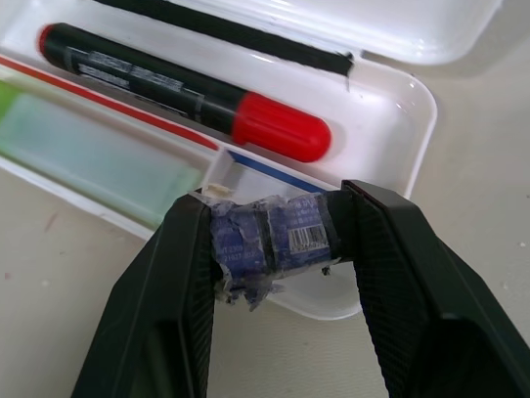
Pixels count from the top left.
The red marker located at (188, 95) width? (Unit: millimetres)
17 millimetres.
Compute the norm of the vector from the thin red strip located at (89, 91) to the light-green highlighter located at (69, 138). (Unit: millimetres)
20 millimetres.
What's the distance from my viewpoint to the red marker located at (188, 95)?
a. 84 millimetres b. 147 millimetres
b
